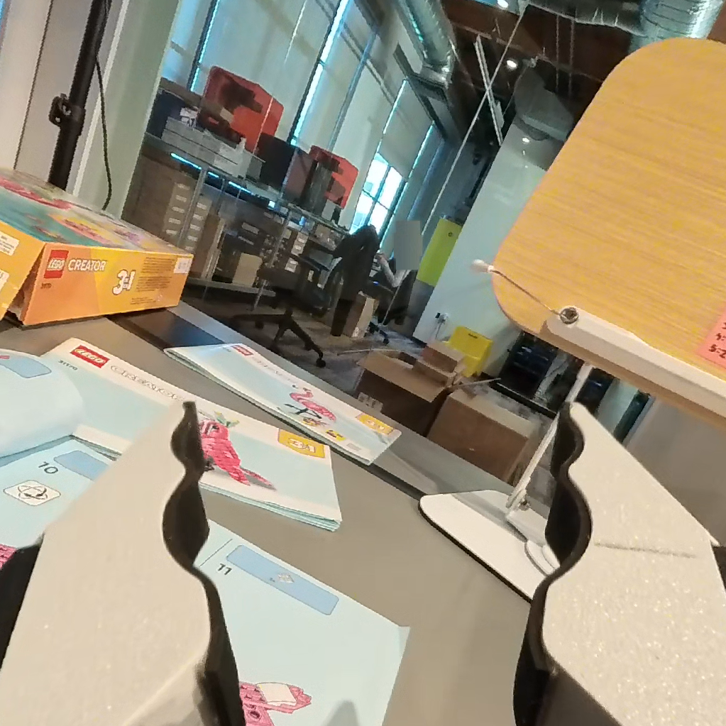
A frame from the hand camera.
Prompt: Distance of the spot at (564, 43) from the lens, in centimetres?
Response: Around 529.5 centimetres.

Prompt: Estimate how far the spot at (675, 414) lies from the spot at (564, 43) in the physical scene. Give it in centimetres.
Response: It's about 335.2 centimetres.

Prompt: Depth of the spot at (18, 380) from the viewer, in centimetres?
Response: About 26.0 centimetres from the camera.

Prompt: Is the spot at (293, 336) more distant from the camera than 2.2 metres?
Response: yes

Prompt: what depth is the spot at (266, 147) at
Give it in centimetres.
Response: It's roughly 439.1 centimetres from the lens.

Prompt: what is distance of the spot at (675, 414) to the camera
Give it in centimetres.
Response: Maybe 386.6 centimetres.

